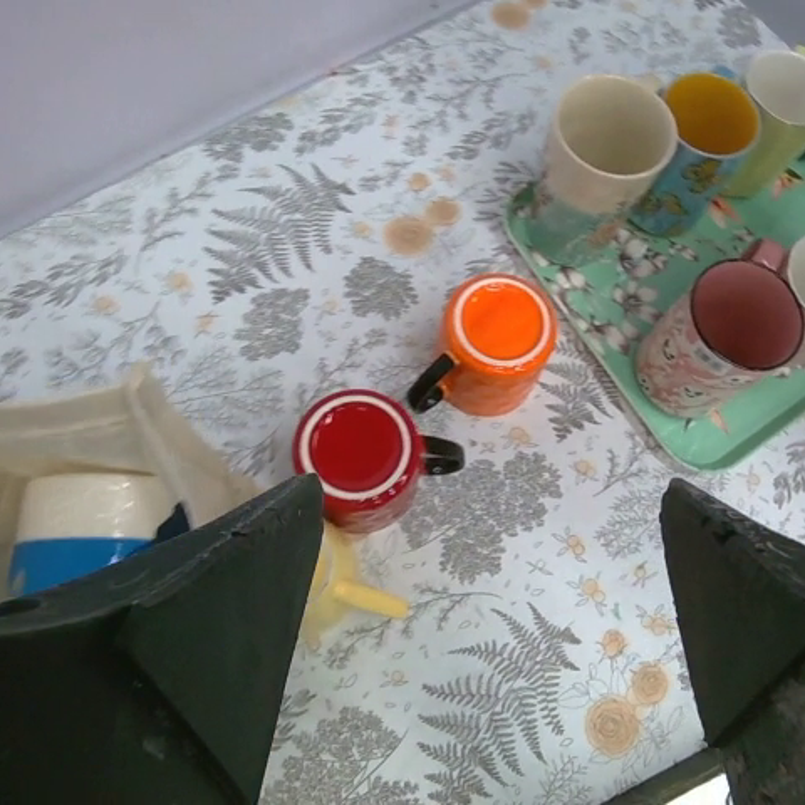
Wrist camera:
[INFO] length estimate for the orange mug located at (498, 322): 4.4 in
